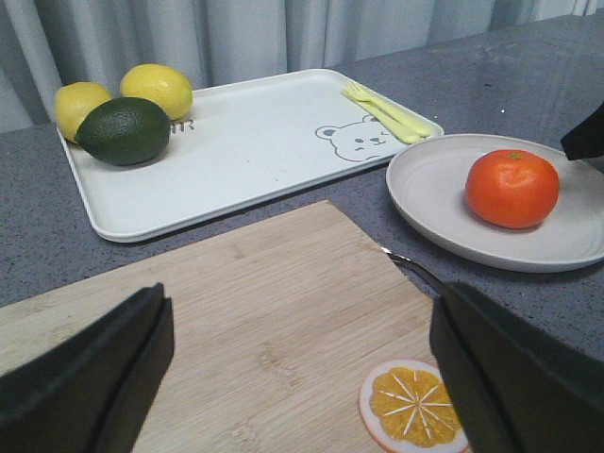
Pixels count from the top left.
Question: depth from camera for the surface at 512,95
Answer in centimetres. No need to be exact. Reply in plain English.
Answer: 64 cm or so.

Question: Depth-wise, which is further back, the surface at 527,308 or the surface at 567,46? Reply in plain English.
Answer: The surface at 567,46 is the farther one.

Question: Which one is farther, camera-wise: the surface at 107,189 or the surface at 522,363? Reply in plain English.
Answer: The surface at 107,189 is more distant.

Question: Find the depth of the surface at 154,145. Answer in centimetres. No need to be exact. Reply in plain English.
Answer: 46 cm.

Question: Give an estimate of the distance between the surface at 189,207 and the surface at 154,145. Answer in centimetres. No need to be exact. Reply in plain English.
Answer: My estimate is 9 cm.

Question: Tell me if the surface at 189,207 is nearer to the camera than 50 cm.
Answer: Yep

